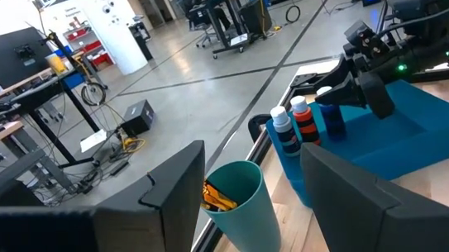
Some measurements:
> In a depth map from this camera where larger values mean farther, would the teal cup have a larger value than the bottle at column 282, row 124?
no
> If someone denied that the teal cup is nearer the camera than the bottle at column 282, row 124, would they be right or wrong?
wrong
